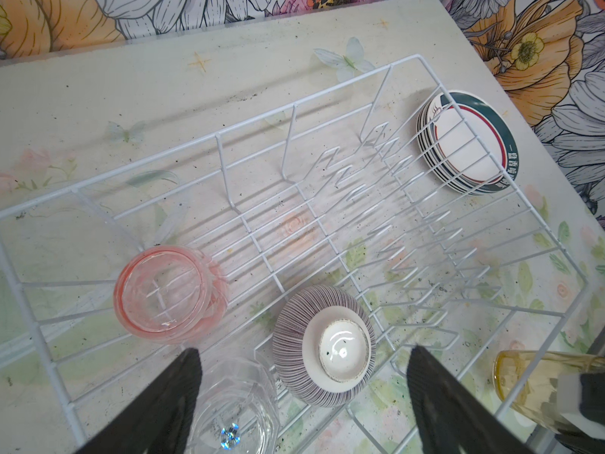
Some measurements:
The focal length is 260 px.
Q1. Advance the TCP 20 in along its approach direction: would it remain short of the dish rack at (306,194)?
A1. no

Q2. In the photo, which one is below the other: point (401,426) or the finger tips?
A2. point (401,426)

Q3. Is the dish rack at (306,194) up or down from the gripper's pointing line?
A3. down

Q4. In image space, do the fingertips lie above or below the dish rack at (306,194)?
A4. below

